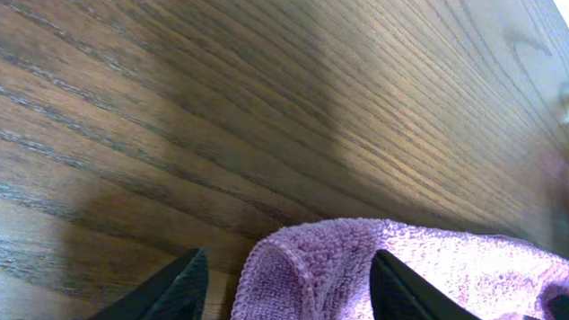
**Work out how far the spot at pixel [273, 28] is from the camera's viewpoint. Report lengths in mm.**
124 mm

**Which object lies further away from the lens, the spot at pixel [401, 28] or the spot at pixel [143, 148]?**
the spot at pixel [401, 28]

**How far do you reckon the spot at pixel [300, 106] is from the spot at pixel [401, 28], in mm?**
92 mm

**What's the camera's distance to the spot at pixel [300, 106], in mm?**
131 mm

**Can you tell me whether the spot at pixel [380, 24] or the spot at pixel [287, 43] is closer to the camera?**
the spot at pixel [287, 43]

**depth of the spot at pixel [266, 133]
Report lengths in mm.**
121 mm

